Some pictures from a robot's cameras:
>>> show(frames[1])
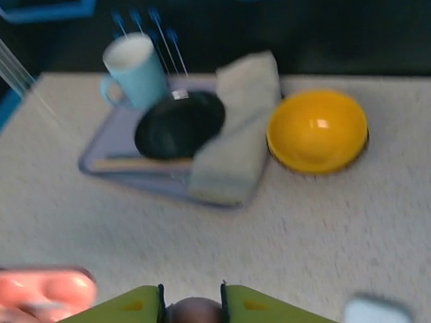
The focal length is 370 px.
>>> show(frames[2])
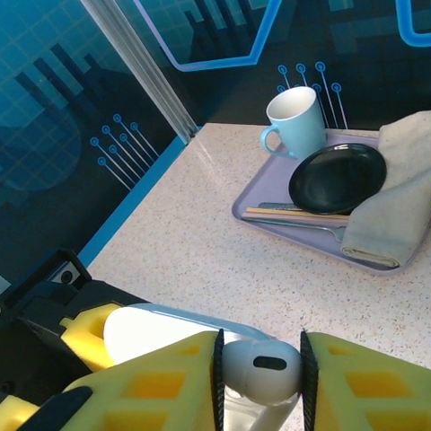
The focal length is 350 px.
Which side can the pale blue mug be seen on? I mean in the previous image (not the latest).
left
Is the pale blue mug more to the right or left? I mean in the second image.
right
